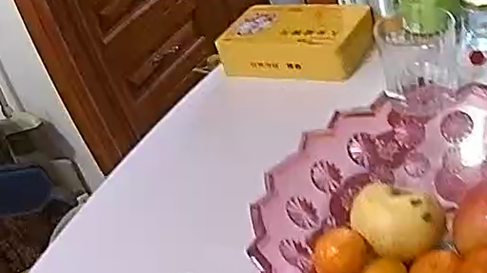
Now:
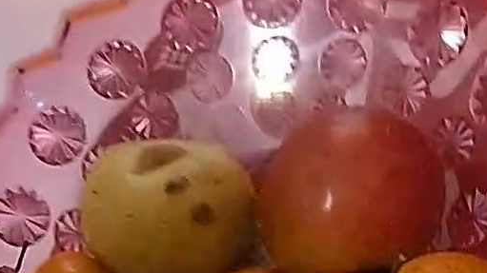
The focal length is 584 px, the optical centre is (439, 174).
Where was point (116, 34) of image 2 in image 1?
[365, 130]
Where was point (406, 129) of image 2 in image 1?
out of view
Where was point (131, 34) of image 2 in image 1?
[373, 131]
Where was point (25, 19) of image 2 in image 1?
[265, 110]
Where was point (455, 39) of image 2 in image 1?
out of view
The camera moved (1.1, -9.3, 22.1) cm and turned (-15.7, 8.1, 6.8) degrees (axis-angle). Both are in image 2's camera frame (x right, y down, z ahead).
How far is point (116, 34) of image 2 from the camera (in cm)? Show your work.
Same point in image 1: (365, 130)
Lens distortion: too large to triangulate
Estimated depth ≈ 24.5 cm
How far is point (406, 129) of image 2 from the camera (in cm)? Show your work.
Same point in image 1: out of view, so can't triangulate
Estimated depth ≈ 19.5 cm
